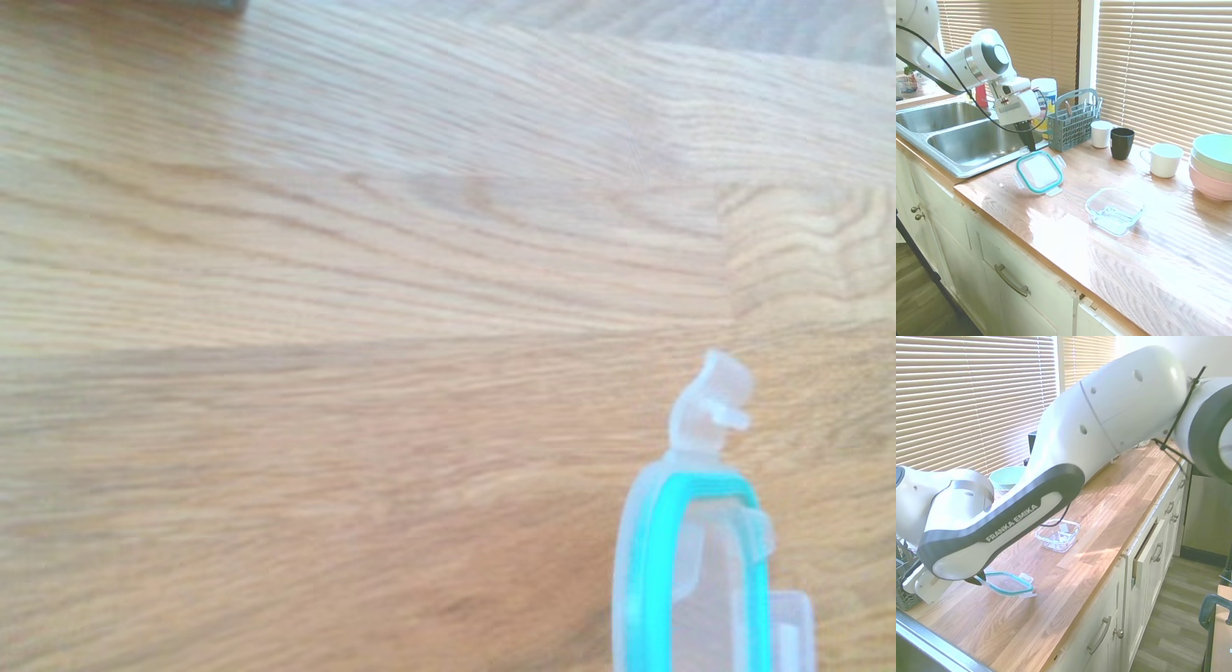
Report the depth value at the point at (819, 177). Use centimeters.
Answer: 31.3 cm
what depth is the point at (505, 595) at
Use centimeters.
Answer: 24.3 cm
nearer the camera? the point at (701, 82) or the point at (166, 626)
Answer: The point at (166, 626)
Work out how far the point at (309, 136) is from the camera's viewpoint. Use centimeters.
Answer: 24.1 cm
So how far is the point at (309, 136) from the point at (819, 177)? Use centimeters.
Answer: 19.0 cm
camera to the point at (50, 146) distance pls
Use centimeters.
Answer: 21.5 cm
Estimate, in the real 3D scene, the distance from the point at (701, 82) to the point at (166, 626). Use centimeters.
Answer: 24.4 cm
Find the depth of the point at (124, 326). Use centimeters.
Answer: 21.6 cm
